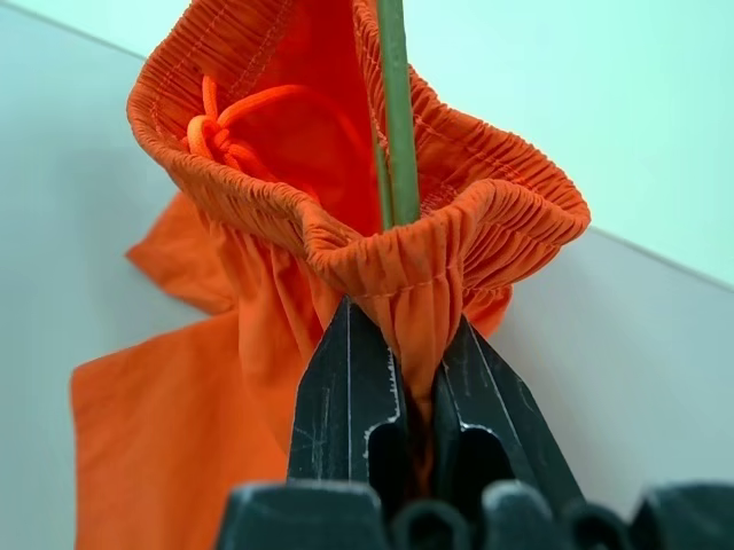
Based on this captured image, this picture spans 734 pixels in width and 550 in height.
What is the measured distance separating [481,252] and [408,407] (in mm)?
31

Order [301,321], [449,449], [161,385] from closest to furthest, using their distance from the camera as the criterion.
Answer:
[449,449], [301,321], [161,385]

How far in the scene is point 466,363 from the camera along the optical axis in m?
0.065

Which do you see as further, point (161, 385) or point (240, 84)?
point (161, 385)

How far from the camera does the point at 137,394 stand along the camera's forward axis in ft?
0.801

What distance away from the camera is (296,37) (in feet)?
0.512

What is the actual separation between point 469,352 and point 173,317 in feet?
0.864

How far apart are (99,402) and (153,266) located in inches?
3.78

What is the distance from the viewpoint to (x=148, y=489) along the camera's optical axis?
0.221 meters

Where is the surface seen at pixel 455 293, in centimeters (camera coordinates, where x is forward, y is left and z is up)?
(6.6, -1.4, -0.3)

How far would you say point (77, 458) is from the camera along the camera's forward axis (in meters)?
0.239

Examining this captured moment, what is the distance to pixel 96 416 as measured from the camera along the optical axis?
0.795 feet

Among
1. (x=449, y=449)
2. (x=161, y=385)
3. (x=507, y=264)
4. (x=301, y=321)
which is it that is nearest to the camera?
(x=449, y=449)

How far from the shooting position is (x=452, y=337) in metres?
0.067

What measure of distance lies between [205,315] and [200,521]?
0.113 meters

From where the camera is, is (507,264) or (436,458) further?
(507,264)

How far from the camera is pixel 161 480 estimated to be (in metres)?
0.222

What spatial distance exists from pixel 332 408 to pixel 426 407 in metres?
0.015

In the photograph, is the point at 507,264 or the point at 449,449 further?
the point at 507,264

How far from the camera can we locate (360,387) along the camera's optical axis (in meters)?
0.061

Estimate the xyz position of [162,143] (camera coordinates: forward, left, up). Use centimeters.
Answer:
(13.1, 5.8, 3.8)

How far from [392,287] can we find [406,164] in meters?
0.021

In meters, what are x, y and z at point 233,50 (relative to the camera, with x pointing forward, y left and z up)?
(0.156, 0.044, 0.078)
